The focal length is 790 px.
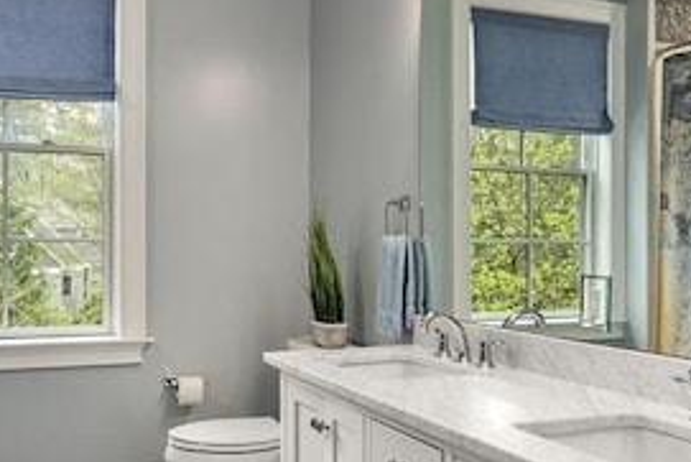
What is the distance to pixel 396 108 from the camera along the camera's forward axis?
2.76m

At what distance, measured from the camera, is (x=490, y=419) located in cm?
159

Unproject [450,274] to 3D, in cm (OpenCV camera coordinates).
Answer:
(31, 13, 249)

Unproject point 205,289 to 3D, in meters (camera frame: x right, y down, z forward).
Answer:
(-0.59, 0.24, 3.23)

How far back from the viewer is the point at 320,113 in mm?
3344

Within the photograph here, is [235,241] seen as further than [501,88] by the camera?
Yes

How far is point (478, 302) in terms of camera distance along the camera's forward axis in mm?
2396

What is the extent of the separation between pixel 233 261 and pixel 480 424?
74.8 inches

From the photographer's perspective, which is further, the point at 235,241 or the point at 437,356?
the point at 235,241

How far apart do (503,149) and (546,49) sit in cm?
30

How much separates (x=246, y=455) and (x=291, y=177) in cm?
125

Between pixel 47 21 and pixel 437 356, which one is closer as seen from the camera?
pixel 437 356

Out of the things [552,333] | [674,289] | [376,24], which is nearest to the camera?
[674,289]

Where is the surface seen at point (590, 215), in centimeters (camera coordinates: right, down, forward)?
(59, -4, 202)

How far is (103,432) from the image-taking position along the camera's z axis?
3064 mm

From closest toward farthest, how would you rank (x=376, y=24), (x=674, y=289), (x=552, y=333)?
1. (x=674, y=289)
2. (x=552, y=333)
3. (x=376, y=24)

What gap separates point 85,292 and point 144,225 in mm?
370

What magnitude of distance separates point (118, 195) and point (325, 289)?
3.00 feet

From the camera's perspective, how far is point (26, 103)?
9.85 ft

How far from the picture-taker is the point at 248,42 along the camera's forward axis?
332cm

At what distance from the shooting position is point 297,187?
3.40 m

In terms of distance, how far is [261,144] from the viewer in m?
3.34

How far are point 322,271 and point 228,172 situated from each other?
0.64m
